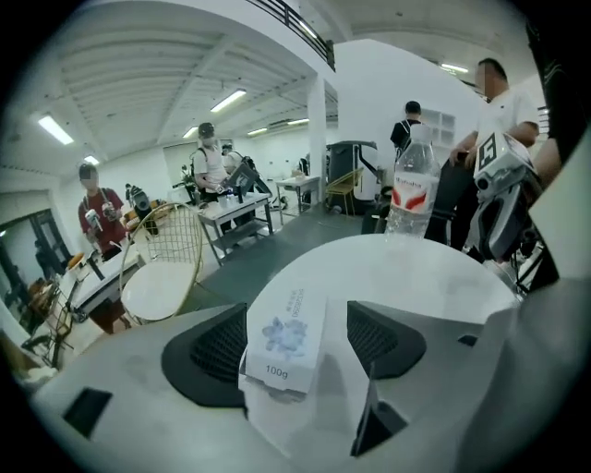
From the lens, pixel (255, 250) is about 141 cm away.
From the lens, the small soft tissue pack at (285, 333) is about 12 cm away.
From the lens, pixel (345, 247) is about 30 cm away.
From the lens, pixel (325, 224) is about 185 cm away.
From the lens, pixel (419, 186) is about 16 cm away.
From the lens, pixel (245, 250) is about 142 cm away.
